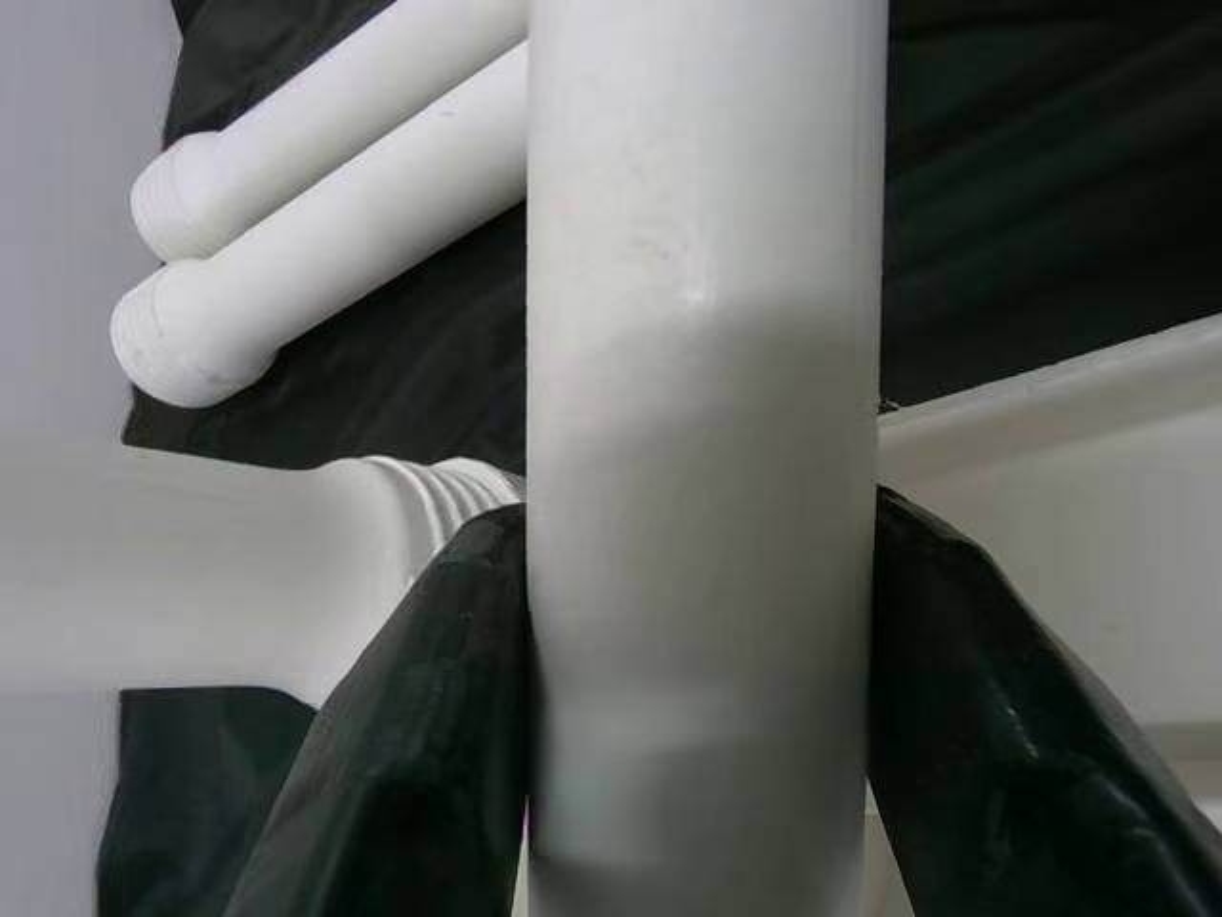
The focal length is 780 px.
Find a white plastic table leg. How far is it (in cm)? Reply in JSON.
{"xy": [707, 132], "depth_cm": 6.6}
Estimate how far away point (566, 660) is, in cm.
7.1
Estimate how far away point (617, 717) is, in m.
0.07
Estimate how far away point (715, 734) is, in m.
0.07
